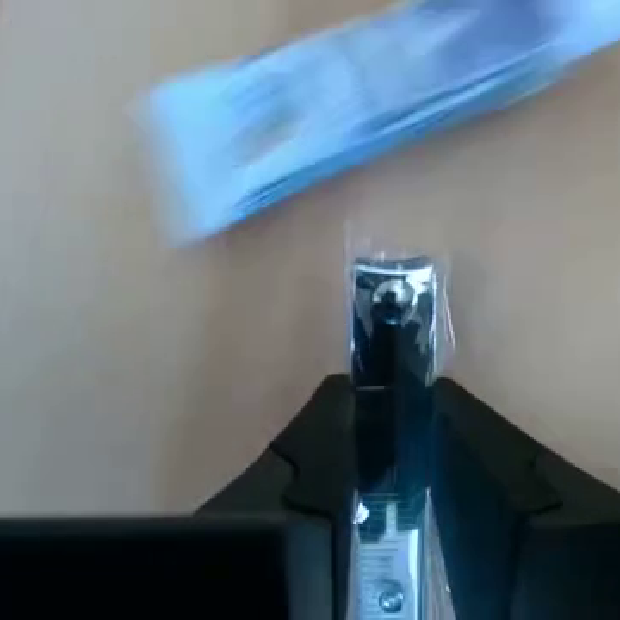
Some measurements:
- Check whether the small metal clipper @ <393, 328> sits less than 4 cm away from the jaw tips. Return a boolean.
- True
